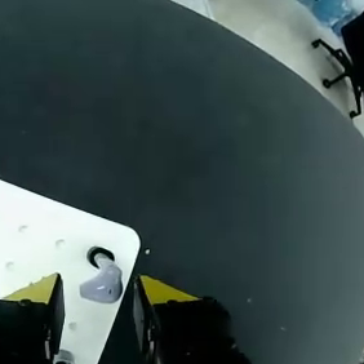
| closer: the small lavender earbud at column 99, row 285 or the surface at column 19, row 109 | the small lavender earbud at column 99, row 285 |
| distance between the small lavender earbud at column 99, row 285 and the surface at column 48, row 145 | 8.4 cm |
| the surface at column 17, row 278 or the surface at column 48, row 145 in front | the surface at column 17, row 278 |
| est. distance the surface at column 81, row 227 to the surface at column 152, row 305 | 6.0 cm |
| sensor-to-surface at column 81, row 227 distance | 12.9 cm |
